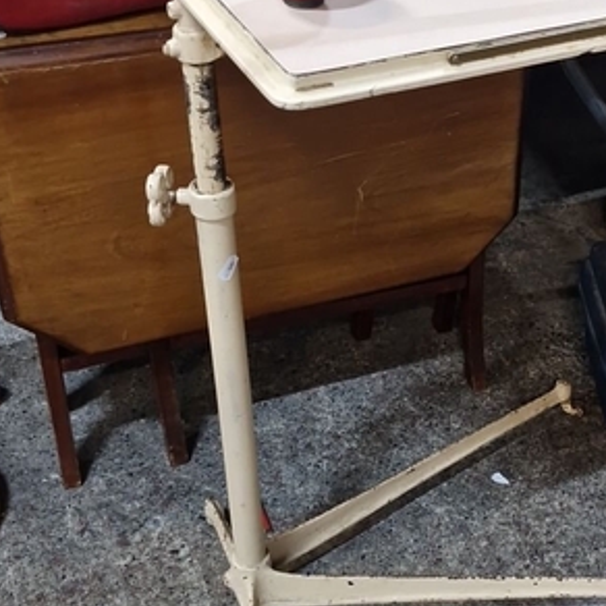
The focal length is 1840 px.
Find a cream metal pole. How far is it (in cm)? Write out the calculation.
Position in the image: (218, 283)
Edges: (181, 5), (252, 565)
Apparent size = √((252 - 181)² + (565 - 5)²) = 564 px
Real size ≈ 51.3 cm
Depth = focal length · real size / apparent size = 1840 · 51.3 / 564 = 167.4 cm
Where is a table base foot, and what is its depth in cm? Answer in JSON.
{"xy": [397, 592], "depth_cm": 195.4}
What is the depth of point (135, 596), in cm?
202.1
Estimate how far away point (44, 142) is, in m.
1.870
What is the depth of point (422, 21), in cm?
150.1
